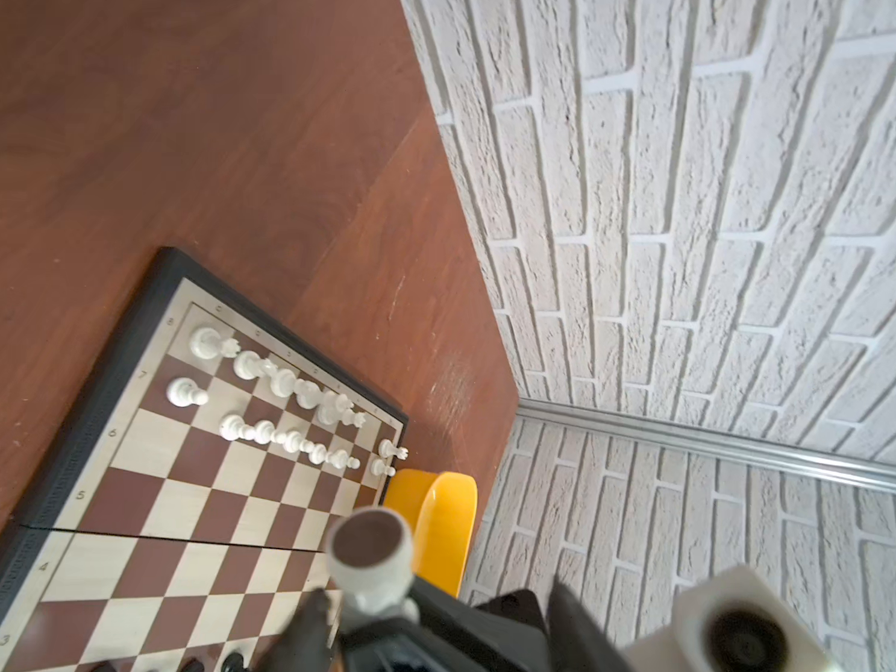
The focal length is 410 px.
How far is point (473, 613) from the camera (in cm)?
11.0
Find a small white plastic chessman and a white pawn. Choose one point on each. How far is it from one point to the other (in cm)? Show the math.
Small white plastic chessman: at (207, 345), depth ≈ 24.7 cm
White pawn: at (235, 430), depth ≈ 27.0 cm
Offset in the image plane ≈ 5.2 cm
Depth offset = 27.0 - 24.7 = 2.3 cm
Distance = sqrt(offset in the image plane^2 + depth offset^2) = sqrt(5.2^2 + 2.3^2) = 5.7 cm
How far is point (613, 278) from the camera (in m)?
0.57
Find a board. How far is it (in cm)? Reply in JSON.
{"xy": [155, 563], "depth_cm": 24.2}
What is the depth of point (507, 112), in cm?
44.4
